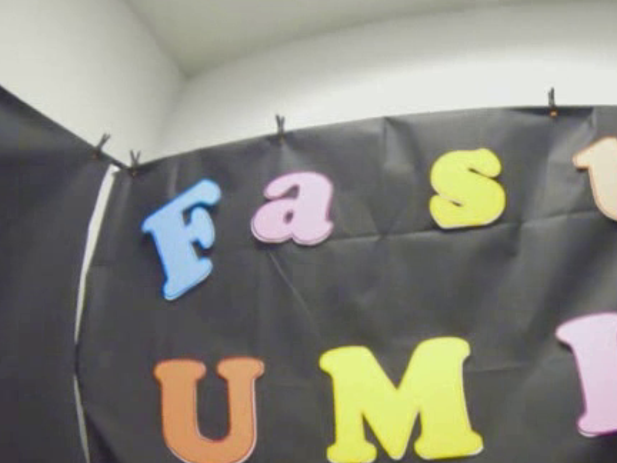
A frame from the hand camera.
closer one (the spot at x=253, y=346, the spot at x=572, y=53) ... the spot at x=253, y=346
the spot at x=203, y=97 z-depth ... 7.9 feet
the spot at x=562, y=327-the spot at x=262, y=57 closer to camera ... the spot at x=562, y=327
